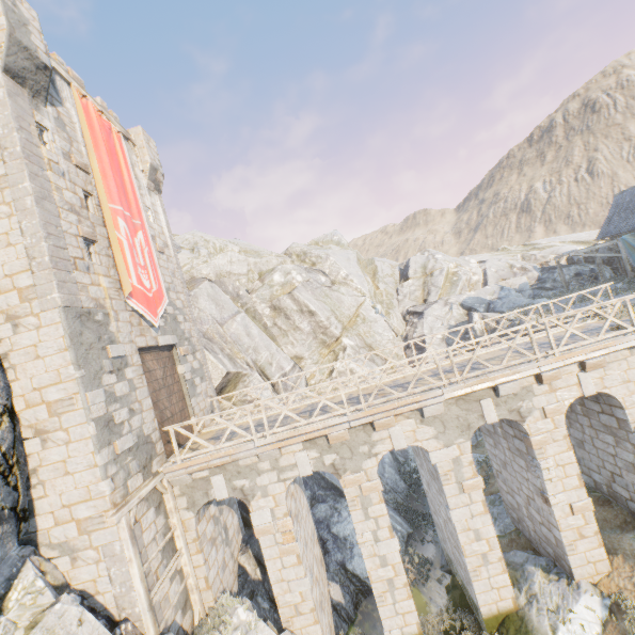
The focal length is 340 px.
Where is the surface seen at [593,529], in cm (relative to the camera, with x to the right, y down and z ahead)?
(840, 646, 1074)

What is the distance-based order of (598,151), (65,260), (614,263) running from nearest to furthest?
(65,260) < (614,263) < (598,151)

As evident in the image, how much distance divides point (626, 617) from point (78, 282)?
17.6 metres

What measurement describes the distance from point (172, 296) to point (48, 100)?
7.98 m

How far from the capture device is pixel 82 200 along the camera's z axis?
10.7 meters

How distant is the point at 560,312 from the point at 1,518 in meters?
24.4

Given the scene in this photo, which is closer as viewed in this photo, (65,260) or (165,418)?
(65,260)

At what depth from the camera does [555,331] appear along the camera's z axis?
14234 mm

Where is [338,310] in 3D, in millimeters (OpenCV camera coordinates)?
(1759, -664, 28826)

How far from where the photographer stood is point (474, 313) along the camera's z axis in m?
24.2

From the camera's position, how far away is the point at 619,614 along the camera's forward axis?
9.78 meters

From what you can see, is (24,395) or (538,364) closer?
(24,395)

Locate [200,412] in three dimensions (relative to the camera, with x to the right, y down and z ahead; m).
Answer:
(-5.20, 4.18, 15.03)

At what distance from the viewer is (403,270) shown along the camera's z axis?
36.1 metres

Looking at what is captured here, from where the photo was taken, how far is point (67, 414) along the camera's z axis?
8.48 meters

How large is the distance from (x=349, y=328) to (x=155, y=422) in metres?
19.0

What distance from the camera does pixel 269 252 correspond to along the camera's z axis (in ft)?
111

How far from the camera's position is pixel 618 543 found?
36.9 feet

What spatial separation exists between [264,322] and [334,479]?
504 inches

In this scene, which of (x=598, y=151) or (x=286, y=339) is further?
(x=598, y=151)

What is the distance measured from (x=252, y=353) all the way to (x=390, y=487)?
453 inches

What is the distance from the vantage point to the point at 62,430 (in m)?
8.48

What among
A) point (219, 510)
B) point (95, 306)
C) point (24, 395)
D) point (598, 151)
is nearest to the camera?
point (24, 395)
